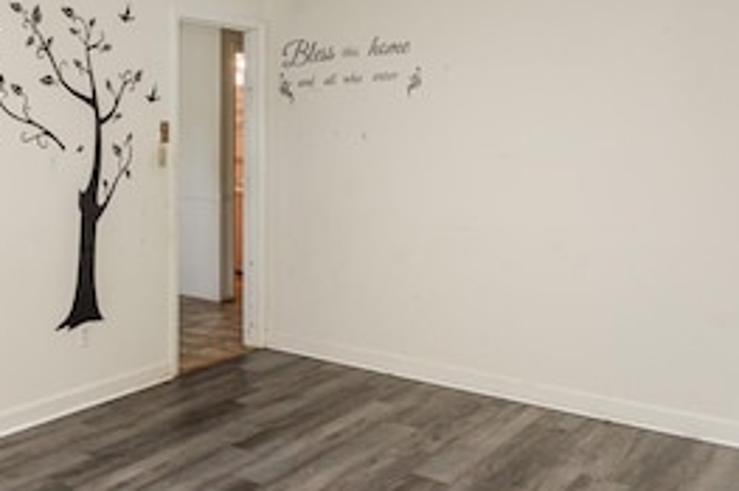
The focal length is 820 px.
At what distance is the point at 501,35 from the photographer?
14.8ft

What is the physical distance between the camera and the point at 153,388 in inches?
178

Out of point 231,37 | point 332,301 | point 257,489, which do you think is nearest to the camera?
point 257,489

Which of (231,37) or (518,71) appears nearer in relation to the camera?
(518,71)

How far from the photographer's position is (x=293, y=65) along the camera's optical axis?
5.15 metres

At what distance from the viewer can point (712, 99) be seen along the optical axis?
161 inches

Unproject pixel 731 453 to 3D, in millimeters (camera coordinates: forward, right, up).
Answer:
(4165, 1537, -878)

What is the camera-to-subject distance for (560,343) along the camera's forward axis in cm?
459

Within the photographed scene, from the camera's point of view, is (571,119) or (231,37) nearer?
(571,119)

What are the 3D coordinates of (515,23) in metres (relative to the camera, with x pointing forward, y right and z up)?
(4.47, 0.75, 1.19)

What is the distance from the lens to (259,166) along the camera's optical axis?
5.32 m

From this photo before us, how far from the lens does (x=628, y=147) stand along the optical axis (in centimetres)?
430

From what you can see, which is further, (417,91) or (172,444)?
(417,91)

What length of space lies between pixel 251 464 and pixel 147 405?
2.95 ft

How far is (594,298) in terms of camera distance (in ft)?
14.7

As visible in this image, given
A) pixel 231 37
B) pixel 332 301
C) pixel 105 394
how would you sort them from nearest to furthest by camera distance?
pixel 105 394 < pixel 332 301 < pixel 231 37

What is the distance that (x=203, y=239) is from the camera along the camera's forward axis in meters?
6.76

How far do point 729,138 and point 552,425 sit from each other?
157cm

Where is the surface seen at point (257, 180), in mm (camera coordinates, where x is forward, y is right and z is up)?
(5330, -749, 430)

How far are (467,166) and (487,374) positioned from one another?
3.70 ft

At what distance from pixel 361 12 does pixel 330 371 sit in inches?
84.5

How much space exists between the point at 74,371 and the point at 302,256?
5.61ft

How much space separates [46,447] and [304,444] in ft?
3.84
